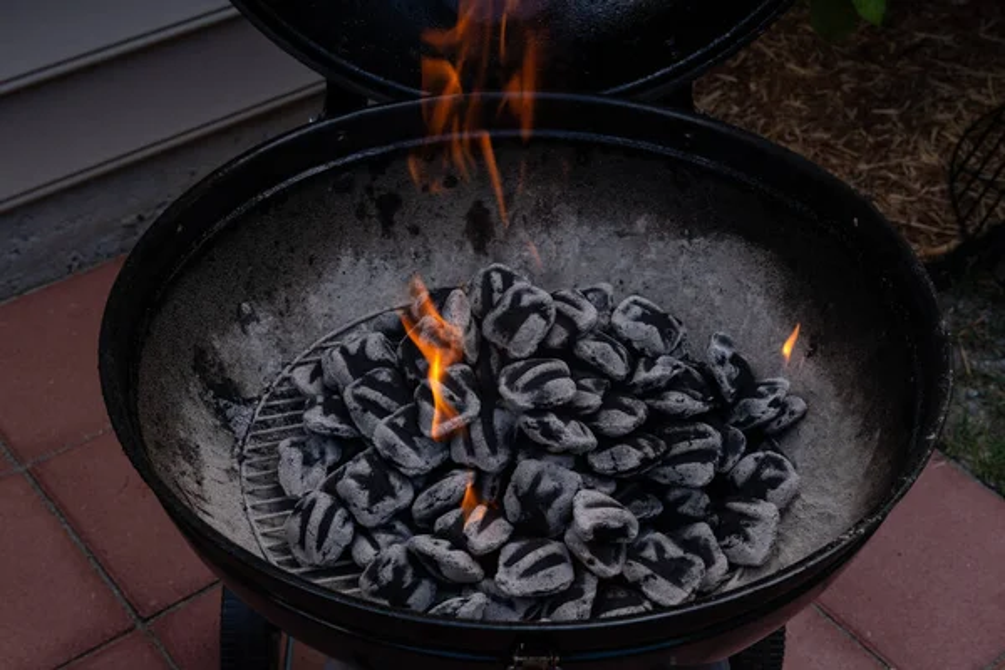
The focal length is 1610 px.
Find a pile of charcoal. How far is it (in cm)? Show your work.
Pixel: (535, 456)
Opposite edges: (283, 456), (791, 466)
Span in pixels = sqrt((791 - 283)**2 + (466 - 456)**2) = 508 px
Real span ~ 35.9 cm
Depth = focal length * real span / span in pixels = 1610 * 35.9 / 508 = 113.8 cm
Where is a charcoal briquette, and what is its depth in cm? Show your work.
Pixel: (372, 489)
Opposite edges: (335, 471), (406, 506)
Span in pixels = sqrt((406 - 335)**2 + (506 - 471)**2) = 79 px
Real span ~ 5.5 cm
Depth = focal length * real span / span in pixels = 1610 * 5.5 / 79 = 112.1 cm
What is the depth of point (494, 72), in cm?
131.7
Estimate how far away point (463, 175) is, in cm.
129.8
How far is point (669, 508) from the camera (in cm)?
114.7
